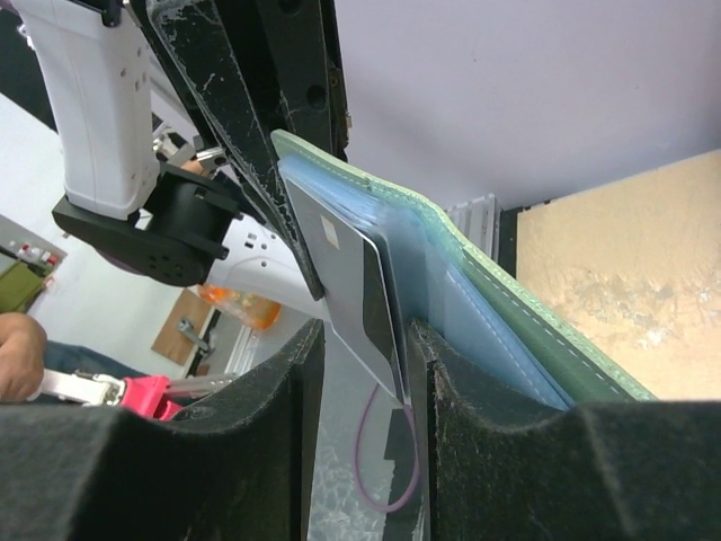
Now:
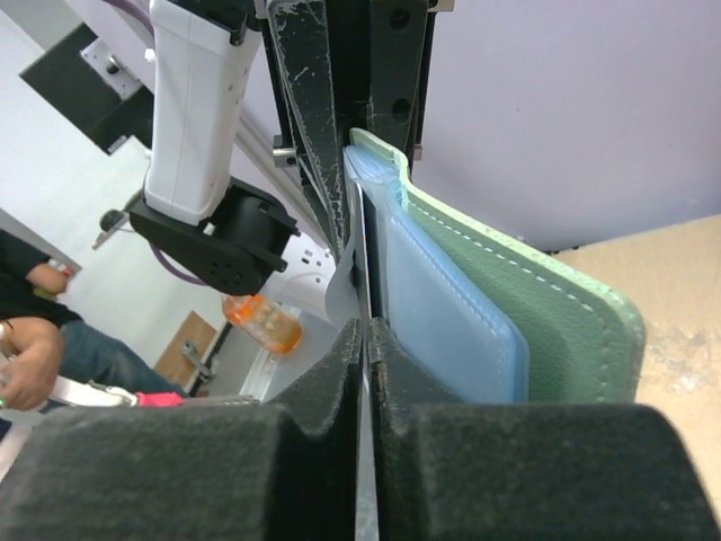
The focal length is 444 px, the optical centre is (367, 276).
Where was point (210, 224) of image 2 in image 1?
[145, 215]
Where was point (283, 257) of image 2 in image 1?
[224, 244]
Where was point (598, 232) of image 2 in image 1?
[569, 184]
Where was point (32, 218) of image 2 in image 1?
[8, 207]
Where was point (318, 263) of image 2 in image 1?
[263, 246]
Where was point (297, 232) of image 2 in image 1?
[239, 215]
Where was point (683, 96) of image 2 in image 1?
[646, 32]
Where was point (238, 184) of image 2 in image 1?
[171, 170]
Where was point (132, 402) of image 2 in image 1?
[120, 389]
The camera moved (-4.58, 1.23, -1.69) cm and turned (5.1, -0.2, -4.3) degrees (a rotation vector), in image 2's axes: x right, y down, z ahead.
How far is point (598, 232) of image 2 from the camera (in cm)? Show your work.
Same point in image 1: (569, 184)
Lens distortion: small
Corrected for the turn = (569, 184) rotated by (-5.1, 0.2, 4.3) degrees = (573, 240)
Disparity in x = 573 - 598 = -25 px
Pixels from centre = 573 - 367 = 206 px
Depth = (focal length × move right - pixels from centre × move ahead) / disparity = (444 × (-4.58) - 206 × (-1.69)) / (-25) = (-2033.52 - (-348.14)) / (-25) = -1685.38 / (-25) = 67.4 cm
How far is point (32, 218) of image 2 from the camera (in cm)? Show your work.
Same point in image 1: (8, 207)
Lens distortion: small
Corrected for the turn = (8, 207) rotated by (-5.1, 0.2, 4.3) degrees = (20, 221)
Disparity in x = 20 - 32 = -12 px
Pixels from centre = 20 - 367 = -347 px
Depth = (focal length × move right - pixels from centre × move ahead) / disparity = (444 × (-4.58) - (-347) × (-1.69)) / (-12) = (-2033.52 - 586.43) / (-12) = -2619.95 / (-12) = 218.3 cm
